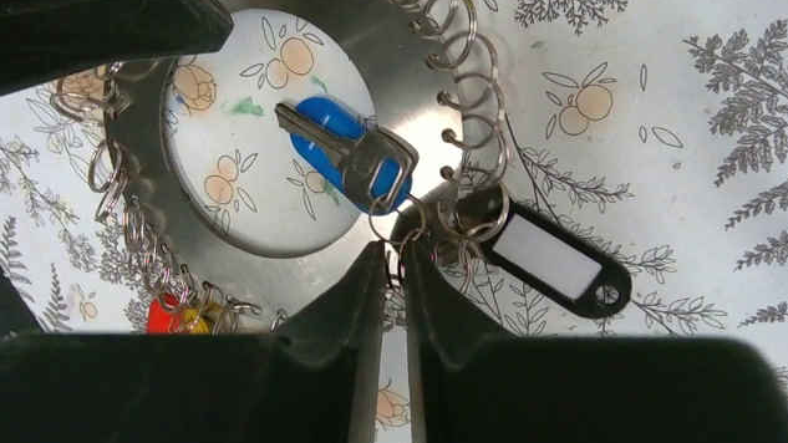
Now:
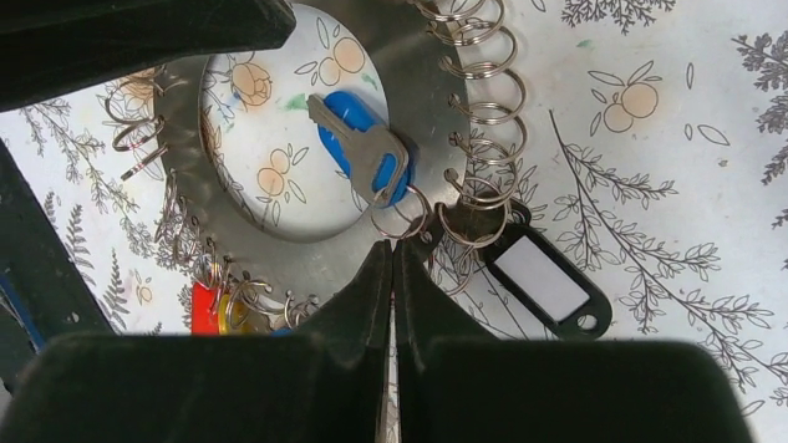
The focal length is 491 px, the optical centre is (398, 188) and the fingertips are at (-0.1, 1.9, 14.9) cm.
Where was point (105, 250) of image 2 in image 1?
[43, 265]
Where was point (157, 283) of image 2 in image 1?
[101, 298]
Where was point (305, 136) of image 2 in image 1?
[253, 141]
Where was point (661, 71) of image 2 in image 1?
[615, 73]
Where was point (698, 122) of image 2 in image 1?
[653, 124]
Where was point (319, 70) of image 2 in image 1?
[266, 72]
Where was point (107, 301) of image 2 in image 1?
[48, 319]
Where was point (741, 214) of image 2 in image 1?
[695, 216]
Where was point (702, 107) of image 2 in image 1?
[656, 109]
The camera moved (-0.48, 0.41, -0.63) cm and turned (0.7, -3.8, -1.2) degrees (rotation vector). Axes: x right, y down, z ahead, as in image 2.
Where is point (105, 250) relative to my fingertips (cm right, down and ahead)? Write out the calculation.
In image 1: (43, 265)
Lens distortion: small
Corrected for the turn = (43, 265) rotated by (-0.7, 3.8, 1.2) degrees = (88, 261)
Shift in x = 88 - 105 = -17 px
Pixels from centre = 88 - 398 = -310 px
Depth = (focal length * move right - pixels from centre * move ahead) / shift = (491 * (-0.48) - (-310) * (-0.63)) / (-17) = (-235.68 - 195.3) / (-17) = -430.98 / (-17) = 25.4 cm
Right of the camera ~ -15.4 cm
Down from the camera ~ 3.3 cm
Offset = (right, down, depth) - fingertips = (-15.4, 3.3, 25.4) - (-0.1, 1.9, 14.9) = (-15.3, 1.4, 10.5) cm
Is that point where the fingertips would close? no
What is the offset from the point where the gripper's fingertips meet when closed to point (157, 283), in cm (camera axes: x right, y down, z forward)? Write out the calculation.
In image 1: (101, 298)
Lens distortion: small, but the shift is too small to rely on once the turn is undone
Estimated depth ~ 23.6 cm
Right of the camera = (x - centre x) * depth / focal length = (157 - 398) * 23.6 / 491 = -11.6 cm
Down from the camera = (y - centre y) * depth / focal length = (283 - 188) * 23.6 / 491 = 4.6 cm
Offset = (right, down, depth) - fingertips = (-11.6, 4.6, 23.6) - (-0.1, 1.9, 14.9) = (-11.5, 2.7, 8.7) cm
Is that point where the fingertips would close? no
